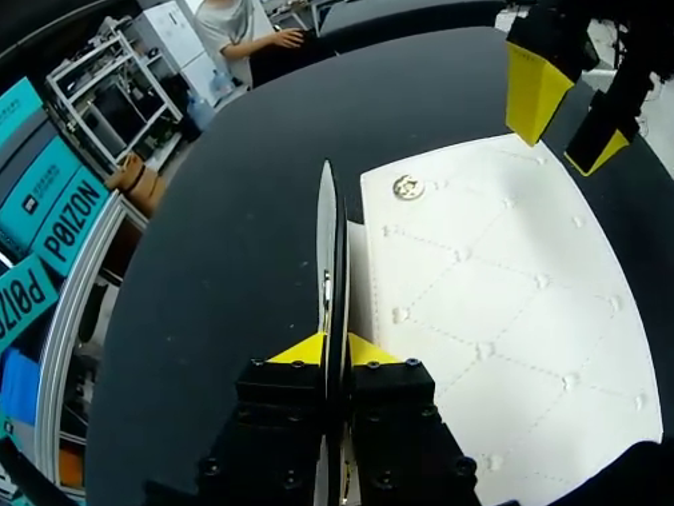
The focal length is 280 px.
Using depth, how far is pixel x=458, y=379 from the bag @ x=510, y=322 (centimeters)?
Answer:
4.3 cm.
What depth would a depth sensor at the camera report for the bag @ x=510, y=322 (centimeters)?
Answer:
13.3 cm.
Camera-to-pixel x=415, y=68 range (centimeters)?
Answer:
35.1 cm.
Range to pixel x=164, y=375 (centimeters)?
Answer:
20.9 cm.
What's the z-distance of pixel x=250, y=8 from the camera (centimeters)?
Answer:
95.9 cm.
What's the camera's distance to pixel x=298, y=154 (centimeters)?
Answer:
31.8 cm.
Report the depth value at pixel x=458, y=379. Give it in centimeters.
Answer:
12.8 cm.
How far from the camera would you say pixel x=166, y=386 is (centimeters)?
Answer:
20.2 cm.
